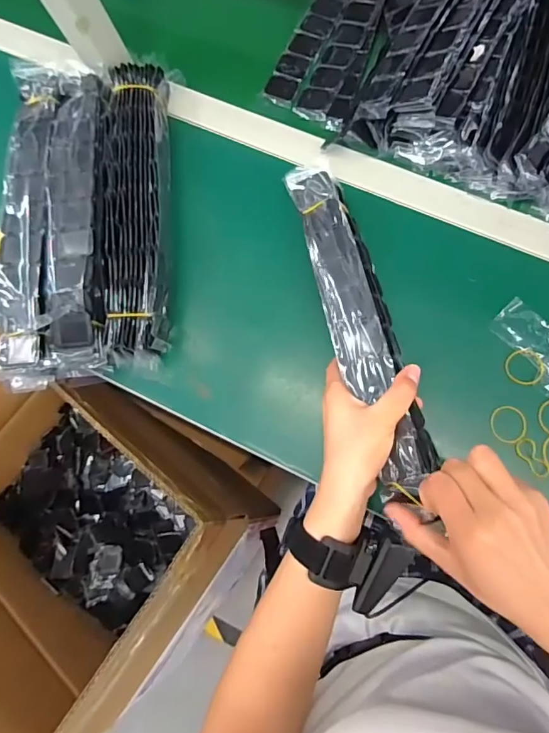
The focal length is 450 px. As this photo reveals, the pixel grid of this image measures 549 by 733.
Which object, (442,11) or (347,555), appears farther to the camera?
(442,11)

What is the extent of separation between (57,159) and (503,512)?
20.59 inches

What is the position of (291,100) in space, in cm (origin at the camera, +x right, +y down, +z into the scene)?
(2.2, -31.9, 51.8)

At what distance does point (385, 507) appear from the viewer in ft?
1.16

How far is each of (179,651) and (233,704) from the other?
44.9 cm

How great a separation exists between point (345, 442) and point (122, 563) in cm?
56.9

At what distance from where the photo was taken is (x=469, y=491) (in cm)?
29.6

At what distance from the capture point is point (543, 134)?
0.41m

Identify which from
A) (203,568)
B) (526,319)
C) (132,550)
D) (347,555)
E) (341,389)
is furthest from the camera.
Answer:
(132,550)

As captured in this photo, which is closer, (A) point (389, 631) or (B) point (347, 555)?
(B) point (347, 555)

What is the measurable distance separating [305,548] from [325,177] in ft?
1.08

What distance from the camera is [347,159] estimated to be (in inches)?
18.53

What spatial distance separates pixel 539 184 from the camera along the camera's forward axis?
414 millimetres

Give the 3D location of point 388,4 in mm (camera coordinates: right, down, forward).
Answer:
(139, -443, 506)

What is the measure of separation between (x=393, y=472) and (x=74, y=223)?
1.266 ft

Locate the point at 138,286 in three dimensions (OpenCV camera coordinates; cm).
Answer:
(-12.9, -8.0, 45.7)

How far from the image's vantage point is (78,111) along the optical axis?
499mm

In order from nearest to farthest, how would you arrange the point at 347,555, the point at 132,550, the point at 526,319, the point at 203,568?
1. the point at 347,555
2. the point at 526,319
3. the point at 203,568
4. the point at 132,550

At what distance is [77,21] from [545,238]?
0.53m

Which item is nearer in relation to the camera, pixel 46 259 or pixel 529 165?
pixel 529 165

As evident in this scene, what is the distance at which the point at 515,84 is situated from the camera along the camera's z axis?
419mm

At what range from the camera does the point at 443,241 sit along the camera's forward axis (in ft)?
1.47

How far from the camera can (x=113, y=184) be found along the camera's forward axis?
48.1 cm
